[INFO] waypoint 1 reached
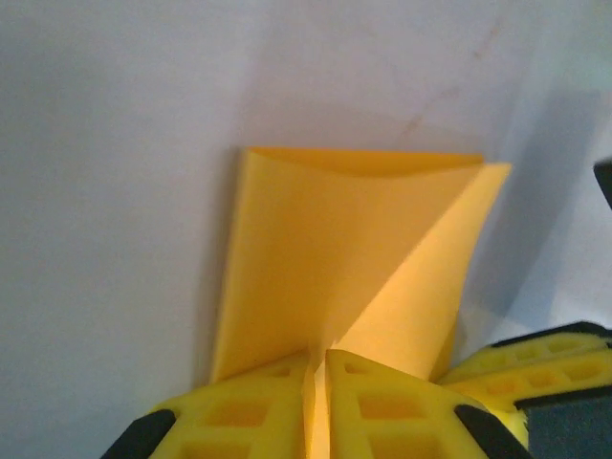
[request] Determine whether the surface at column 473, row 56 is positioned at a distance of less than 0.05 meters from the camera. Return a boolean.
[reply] false
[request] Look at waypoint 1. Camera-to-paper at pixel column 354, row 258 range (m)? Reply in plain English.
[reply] About 0.094 meters from the camera.
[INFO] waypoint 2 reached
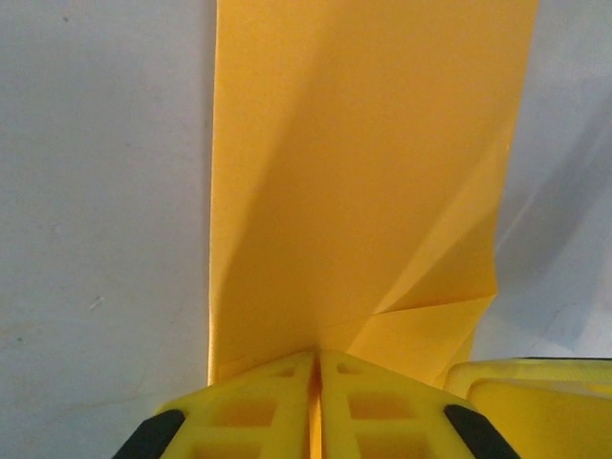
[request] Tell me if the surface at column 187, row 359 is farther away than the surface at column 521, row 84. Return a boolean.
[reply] false
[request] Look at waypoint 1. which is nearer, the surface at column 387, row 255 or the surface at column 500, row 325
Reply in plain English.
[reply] The nearer one is the surface at column 387, row 255.
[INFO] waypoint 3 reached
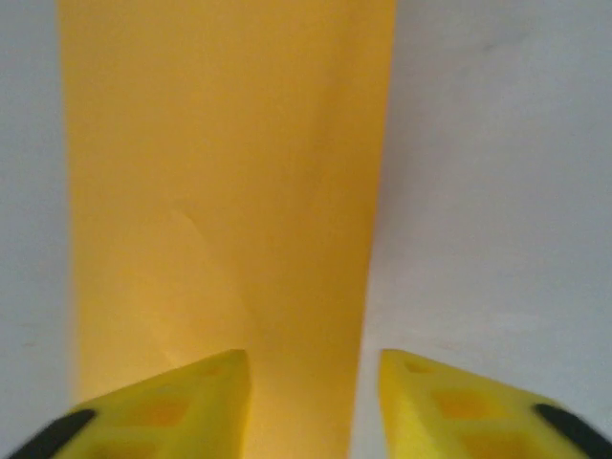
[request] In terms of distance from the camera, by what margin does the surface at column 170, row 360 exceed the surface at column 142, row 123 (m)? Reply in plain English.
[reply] Around 0.020 meters, I think.
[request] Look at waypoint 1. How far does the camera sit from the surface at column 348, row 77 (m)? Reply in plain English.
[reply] I'd say 0.081 meters.
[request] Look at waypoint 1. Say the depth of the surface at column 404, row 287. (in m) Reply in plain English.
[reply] Maybe 0.110 meters.
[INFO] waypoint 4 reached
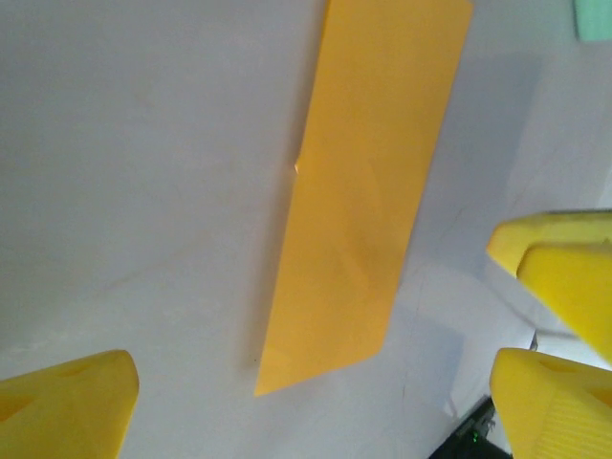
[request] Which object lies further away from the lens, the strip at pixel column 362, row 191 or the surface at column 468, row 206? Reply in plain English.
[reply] The surface at column 468, row 206 is farther.
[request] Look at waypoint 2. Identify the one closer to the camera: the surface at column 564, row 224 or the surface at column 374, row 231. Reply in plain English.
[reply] The closer one is the surface at column 374, row 231.
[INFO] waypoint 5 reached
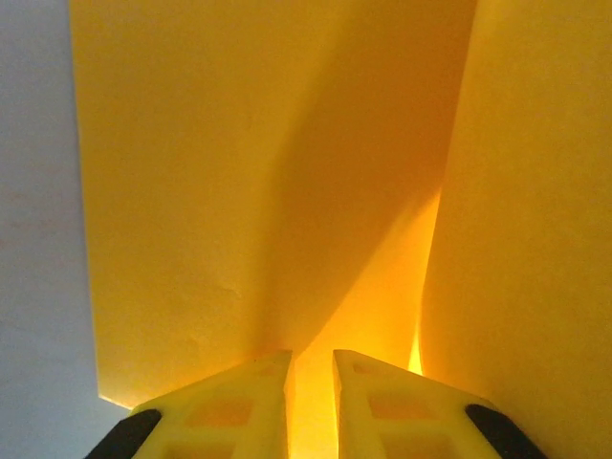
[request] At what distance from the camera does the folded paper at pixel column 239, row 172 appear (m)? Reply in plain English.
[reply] Roughly 0.078 meters from the viewpoint.
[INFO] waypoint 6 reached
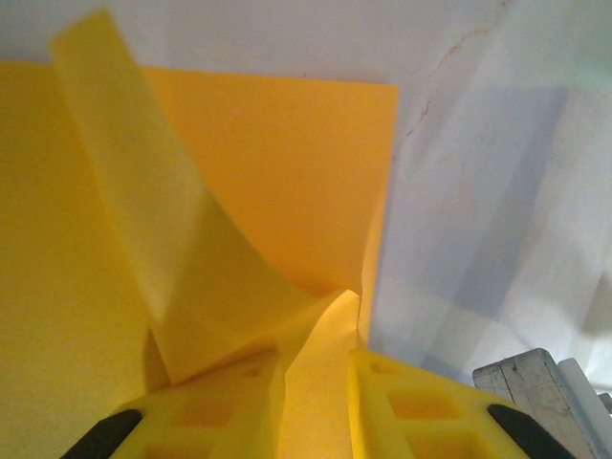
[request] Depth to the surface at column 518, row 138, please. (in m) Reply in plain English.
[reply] About 0.165 meters from the camera.
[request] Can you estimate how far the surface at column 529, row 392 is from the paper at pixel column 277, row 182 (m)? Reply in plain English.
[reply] approx 0.091 meters
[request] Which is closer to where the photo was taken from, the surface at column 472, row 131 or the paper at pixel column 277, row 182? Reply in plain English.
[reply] The paper at pixel column 277, row 182.
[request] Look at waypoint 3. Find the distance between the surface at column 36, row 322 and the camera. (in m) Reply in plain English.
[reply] It's about 0.135 meters away.
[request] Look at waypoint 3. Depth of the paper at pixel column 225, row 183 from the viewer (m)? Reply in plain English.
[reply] It's 0.120 meters away.
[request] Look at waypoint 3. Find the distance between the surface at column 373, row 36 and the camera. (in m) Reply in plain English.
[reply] Somewhere near 0.107 meters.
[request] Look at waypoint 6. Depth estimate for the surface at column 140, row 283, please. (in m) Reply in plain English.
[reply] Looks like 0.062 meters.
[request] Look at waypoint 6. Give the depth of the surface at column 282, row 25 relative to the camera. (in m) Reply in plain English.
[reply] Maybe 0.069 meters.
